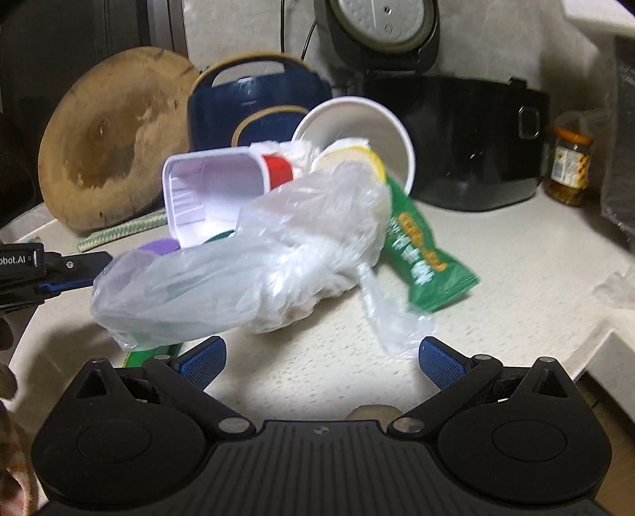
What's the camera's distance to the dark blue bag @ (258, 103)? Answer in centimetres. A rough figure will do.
About 30 centimetres.
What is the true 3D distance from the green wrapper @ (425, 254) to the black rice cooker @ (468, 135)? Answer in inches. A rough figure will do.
It's about 7 inches.
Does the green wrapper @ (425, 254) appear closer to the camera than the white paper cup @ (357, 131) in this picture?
Yep.
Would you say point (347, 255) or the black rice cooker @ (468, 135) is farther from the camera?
The black rice cooker @ (468, 135) lies farther out.
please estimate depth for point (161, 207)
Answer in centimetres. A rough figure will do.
Estimated at 47 centimetres.
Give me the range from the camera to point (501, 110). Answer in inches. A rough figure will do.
It's about 10 inches away.
